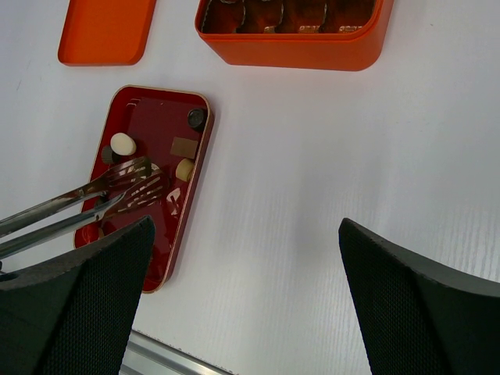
Is 20 cm more than the distance from the fingertips to the red tray at pixel (160,117)?
No.
